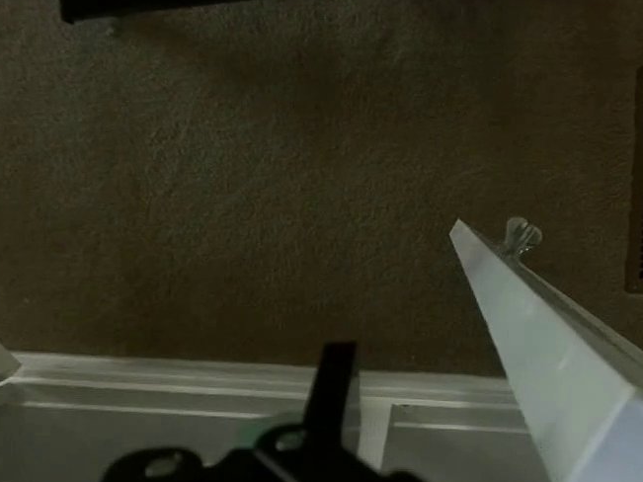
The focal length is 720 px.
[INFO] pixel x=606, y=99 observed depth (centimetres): 104.2
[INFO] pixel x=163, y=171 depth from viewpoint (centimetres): 114.4
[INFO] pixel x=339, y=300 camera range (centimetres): 112.1
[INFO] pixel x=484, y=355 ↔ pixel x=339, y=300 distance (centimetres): 24.0
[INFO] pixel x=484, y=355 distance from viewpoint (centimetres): 109.5
